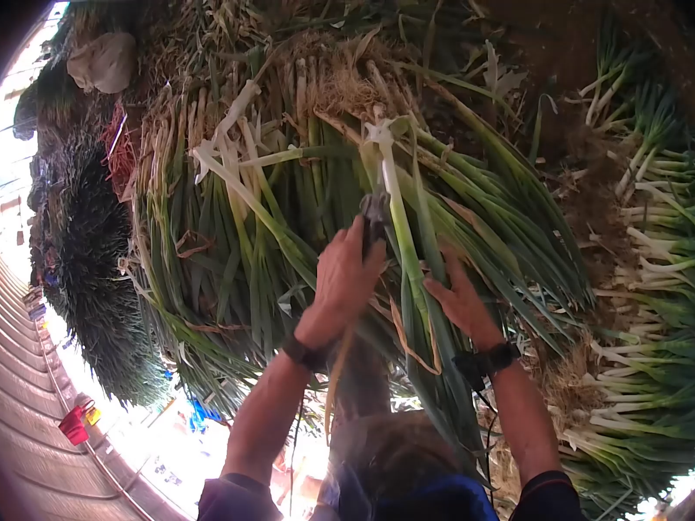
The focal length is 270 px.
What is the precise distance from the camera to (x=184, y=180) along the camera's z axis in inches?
24.61

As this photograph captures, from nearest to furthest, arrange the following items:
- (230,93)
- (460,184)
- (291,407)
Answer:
(291,407), (460,184), (230,93)

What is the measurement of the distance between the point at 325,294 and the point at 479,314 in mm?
230

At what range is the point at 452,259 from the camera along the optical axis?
39.5 centimetres

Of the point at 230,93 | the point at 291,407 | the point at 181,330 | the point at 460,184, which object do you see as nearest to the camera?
the point at 291,407

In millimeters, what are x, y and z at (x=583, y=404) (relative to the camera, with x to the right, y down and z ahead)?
(765, 474, 512)

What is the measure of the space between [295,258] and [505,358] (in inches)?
19.06

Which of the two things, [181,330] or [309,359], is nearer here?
[309,359]

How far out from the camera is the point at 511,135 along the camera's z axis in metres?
0.781

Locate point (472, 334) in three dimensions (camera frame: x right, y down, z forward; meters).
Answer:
(0.185, 0.111, 0.356)

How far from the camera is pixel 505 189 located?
22.73 inches

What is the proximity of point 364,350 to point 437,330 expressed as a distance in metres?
0.375

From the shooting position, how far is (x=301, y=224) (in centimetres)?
64.3

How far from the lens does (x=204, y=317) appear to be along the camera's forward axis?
2.310ft

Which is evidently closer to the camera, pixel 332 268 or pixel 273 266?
pixel 332 268

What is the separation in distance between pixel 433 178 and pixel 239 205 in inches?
18.27

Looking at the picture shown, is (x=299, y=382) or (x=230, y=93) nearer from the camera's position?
(x=299, y=382)

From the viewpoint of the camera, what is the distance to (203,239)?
0.627 metres

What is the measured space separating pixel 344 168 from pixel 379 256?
30.9cm

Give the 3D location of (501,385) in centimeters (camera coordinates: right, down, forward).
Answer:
(22.9, 18.8, 31.9)

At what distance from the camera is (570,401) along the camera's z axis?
0.556 meters

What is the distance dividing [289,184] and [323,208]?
0.402ft

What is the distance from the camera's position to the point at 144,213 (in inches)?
27.27
